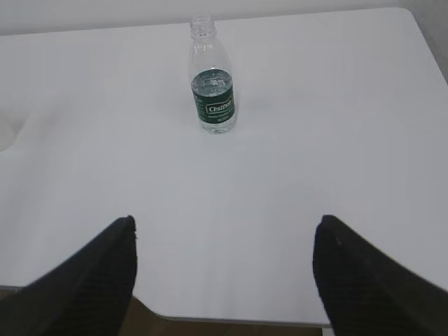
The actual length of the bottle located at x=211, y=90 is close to 16.9 cm.
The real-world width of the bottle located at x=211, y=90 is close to 5.5 cm.
